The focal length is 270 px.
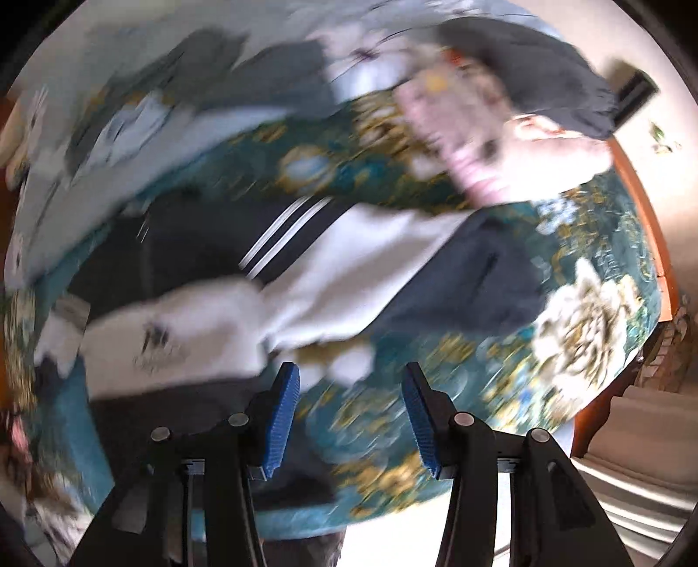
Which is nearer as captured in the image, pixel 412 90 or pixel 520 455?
pixel 520 455

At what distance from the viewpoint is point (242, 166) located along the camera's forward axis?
315 mm

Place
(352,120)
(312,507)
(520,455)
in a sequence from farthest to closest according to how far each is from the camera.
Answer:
(352,120) → (312,507) → (520,455)

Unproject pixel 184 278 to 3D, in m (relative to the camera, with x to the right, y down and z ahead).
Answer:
(-0.194, -0.009, 0.276)

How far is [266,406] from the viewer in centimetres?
8.0

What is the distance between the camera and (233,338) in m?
0.264

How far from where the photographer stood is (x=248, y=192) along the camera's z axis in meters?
0.308

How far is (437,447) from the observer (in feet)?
0.209

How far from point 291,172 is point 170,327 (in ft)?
0.790

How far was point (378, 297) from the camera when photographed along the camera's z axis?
27.4 centimetres

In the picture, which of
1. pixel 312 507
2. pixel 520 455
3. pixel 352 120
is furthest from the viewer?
pixel 352 120

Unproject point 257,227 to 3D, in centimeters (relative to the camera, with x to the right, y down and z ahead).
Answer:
(-10.3, -6.5, 28.8)

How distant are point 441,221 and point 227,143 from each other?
0.313 meters

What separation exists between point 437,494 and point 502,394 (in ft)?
0.500

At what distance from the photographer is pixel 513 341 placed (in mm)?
277

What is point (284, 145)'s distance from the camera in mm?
321

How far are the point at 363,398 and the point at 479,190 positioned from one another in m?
0.282

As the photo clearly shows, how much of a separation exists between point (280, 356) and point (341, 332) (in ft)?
0.232

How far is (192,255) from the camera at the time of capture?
0.281 metres

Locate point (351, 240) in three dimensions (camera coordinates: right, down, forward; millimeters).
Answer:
(3, -47, 288)

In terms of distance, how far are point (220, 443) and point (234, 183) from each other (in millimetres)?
325

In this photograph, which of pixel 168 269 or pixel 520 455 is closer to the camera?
pixel 520 455
